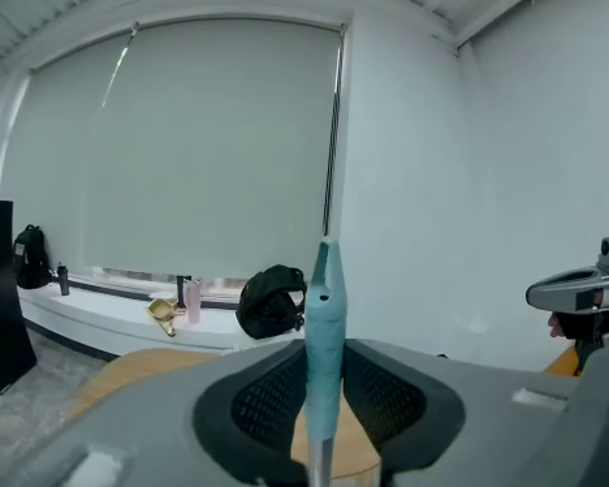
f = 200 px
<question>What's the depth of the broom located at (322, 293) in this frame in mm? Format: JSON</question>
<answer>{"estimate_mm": 95}</answer>
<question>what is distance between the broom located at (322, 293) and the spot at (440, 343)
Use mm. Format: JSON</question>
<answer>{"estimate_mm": 1635}</answer>
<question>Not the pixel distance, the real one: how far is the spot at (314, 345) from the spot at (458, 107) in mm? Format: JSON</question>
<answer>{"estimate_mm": 1822}</answer>
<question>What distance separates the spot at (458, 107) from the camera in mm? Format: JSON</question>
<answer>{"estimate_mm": 1039}</answer>
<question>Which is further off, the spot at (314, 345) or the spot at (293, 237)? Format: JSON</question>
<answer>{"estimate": "spot at (293, 237)"}</answer>
